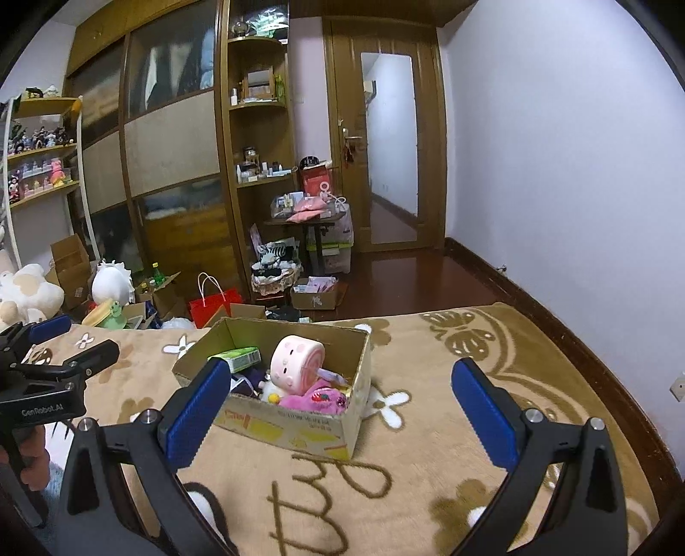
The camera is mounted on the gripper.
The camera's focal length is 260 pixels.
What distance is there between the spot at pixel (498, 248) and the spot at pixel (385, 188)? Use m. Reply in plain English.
As the crow flies, the spot at pixel (498, 248) to the spot at pixel (385, 188) is 0.97 m.
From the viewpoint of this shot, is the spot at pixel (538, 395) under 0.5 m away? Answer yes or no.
Yes
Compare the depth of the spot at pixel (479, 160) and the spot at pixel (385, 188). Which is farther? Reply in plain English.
Of the spot at pixel (479, 160) and the spot at pixel (385, 188), the one farther from the camera is the spot at pixel (385, 188).
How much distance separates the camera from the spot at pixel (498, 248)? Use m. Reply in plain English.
The distance from the camera to the spot at pixel (498, 248) is 1.47 m.
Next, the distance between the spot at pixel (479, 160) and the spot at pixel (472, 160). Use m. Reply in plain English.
Straight-line distance, the spot at pixel (479, 160) to the spot at pixel (472, 160): 0.10 m.
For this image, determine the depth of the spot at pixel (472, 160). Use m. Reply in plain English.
The camera depth at the spot at pixel (472, 160) is 1.58 m.
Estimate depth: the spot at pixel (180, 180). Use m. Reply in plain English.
The spot at pixel (180, 180) lies at roughly 1.17 m from the camera.
